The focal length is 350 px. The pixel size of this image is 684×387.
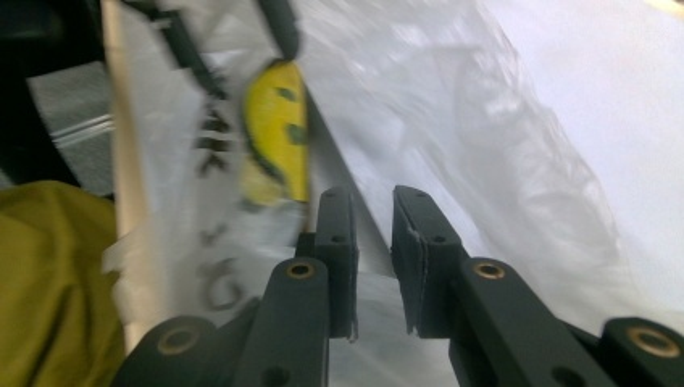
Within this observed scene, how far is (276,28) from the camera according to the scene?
0.604 feet

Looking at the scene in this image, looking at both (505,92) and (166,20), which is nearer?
(166,20)

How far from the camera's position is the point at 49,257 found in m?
0.281

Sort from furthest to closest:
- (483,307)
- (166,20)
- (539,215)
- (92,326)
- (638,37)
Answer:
(638,37), (92,326), (539,215), (166,20), (483,307)

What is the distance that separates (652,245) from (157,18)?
29.6 cm

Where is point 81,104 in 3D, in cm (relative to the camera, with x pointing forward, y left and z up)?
(144.6, 108.1, 37.1)

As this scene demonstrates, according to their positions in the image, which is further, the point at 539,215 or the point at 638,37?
the point at 638,37

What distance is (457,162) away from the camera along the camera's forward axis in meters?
0.250

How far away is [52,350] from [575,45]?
483 millimetres

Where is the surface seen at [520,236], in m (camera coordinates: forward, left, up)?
(0.212, -0.108, -0.026)

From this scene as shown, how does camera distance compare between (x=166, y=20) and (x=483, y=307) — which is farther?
(x=166, y=20)

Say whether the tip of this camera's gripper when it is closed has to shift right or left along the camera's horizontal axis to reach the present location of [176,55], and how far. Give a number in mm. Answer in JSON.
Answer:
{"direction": "left", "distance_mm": 87}

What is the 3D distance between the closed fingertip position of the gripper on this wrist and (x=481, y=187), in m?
0.148

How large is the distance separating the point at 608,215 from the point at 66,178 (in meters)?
0.598

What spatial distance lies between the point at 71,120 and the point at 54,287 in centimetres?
147.7

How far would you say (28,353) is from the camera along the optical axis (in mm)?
229

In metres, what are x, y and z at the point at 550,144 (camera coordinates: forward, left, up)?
(0.255, -0.153, 0.036)

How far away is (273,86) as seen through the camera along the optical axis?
7.46 inches

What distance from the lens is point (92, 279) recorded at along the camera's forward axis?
0.279 m

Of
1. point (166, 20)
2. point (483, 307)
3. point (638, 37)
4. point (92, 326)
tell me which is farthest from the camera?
point (638, 37)

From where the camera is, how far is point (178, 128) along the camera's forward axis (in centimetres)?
28.4

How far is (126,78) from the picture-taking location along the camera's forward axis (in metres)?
0.346

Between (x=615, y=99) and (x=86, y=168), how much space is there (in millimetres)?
1488

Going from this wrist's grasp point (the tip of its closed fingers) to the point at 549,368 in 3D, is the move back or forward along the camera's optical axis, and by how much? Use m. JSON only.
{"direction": "back", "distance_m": 0.063}

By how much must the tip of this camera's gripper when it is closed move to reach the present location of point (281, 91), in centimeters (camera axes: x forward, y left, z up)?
(7.7, 4.1, 6.2)

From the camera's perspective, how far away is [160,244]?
23.2cm

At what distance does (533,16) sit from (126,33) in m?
0.424
